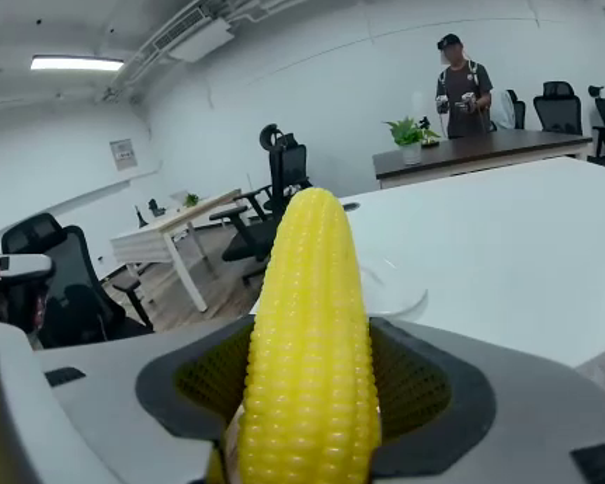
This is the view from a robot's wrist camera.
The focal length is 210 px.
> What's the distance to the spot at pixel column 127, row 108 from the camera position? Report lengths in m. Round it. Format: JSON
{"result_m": 3.23}
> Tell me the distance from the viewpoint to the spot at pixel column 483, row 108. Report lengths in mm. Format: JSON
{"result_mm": 1236}
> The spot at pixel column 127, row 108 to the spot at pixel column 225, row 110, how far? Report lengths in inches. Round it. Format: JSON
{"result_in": 99}
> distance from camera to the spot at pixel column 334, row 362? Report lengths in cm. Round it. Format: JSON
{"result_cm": 8}
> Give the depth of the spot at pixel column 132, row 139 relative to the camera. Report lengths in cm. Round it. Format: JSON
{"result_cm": 347}
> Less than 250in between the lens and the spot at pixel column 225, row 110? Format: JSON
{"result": true}
